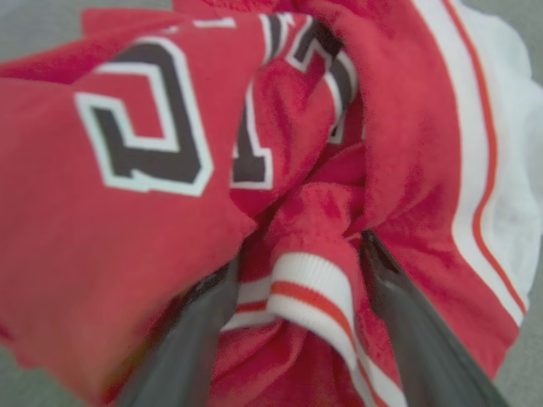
point x=45, y=381 z-depth: 117 mm
estimated 3D distance, point x=45, y=381 to point x=62, y=37: 185 mm
closest to lens, point x=537, y=385 or point x=393, y=313: point x=393, y=313
point x=430, y=363 depth (from camera): 57 mm
point-to-point distance point x=434, y=348–point x=393, y=313: 15 mm
estimated depth of point x=62, y=37: 175 mm
depth of point x=434, y=348: 58 mm
point x=524, y=361 distance to camera: 124 mm
